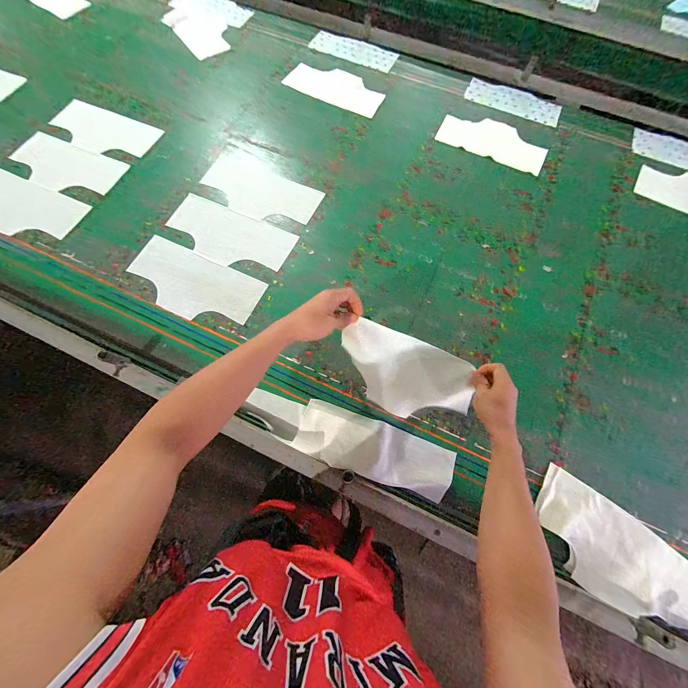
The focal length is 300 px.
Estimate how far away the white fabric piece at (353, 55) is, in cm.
99.2
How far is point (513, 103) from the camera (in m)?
0.915
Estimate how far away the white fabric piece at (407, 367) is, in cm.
55.8
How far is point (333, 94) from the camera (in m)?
0.941
